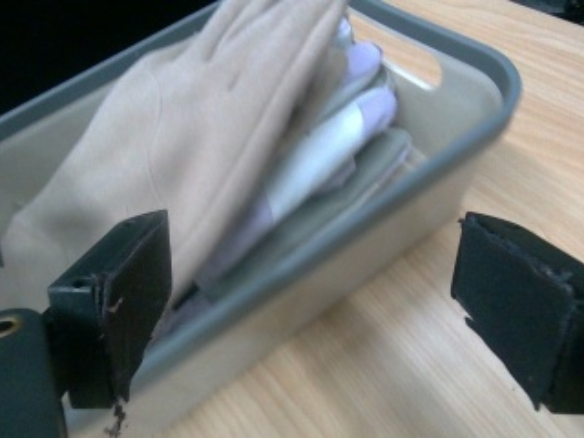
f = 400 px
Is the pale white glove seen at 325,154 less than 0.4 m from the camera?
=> yes
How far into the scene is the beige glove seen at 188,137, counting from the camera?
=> 0.178 m
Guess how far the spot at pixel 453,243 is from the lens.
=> 0.238 m
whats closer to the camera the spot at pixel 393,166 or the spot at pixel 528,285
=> the spot at pixel 528,285
